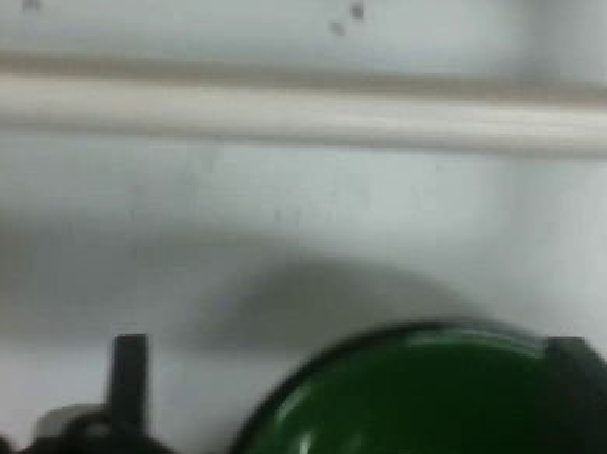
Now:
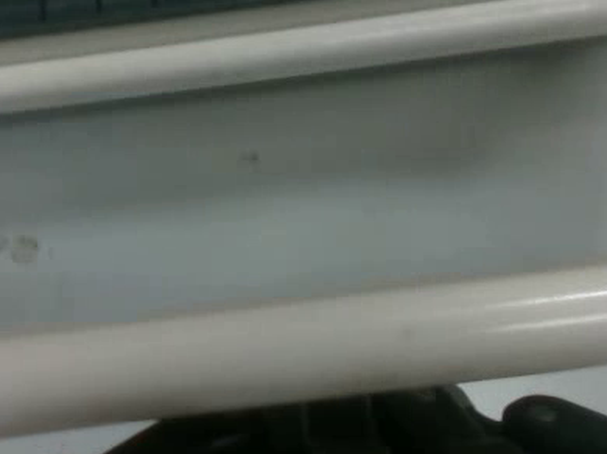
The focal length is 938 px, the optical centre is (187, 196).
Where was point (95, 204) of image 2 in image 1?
out of view
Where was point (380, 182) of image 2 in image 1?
out of view
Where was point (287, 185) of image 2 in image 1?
out of view
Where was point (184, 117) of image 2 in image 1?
out of view
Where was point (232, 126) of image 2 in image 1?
out of view
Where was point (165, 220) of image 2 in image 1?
out of view
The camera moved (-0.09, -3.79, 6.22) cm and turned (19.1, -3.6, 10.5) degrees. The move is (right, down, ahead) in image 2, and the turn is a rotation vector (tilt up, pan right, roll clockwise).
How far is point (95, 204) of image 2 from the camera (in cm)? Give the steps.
In image 1: out of view, so can't triangulate
Estimated depth ≈ 38.8 cm
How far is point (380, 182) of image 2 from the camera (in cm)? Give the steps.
In image 1: out of view, so can't triangulate
Estimated depth ≈ 38.1 cm
